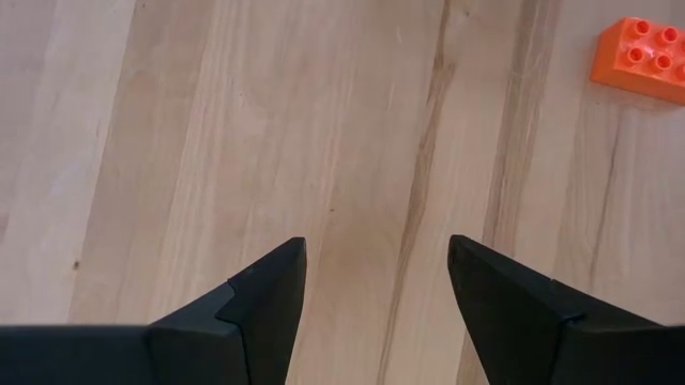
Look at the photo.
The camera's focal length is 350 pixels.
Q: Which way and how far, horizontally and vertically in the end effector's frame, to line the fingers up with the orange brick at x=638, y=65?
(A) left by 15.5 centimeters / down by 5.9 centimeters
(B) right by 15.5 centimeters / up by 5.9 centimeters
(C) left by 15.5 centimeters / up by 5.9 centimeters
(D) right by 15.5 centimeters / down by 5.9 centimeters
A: B
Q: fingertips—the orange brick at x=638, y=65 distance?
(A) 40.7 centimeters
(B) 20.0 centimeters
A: B
